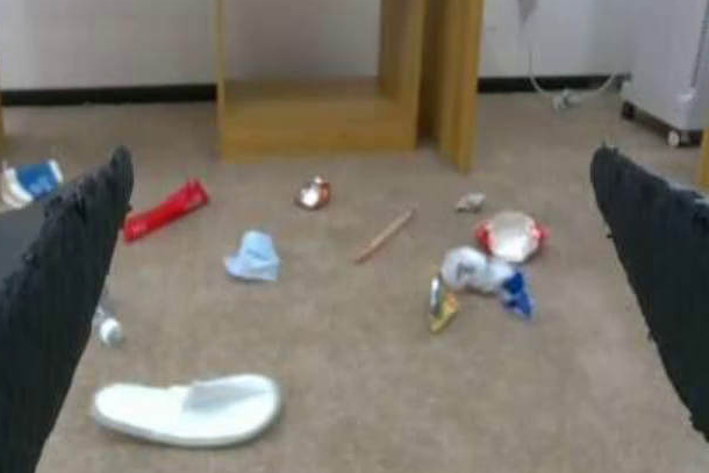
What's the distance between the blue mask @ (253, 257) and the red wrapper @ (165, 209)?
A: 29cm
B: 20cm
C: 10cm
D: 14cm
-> A
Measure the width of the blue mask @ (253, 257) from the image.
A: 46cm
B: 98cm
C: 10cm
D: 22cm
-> C
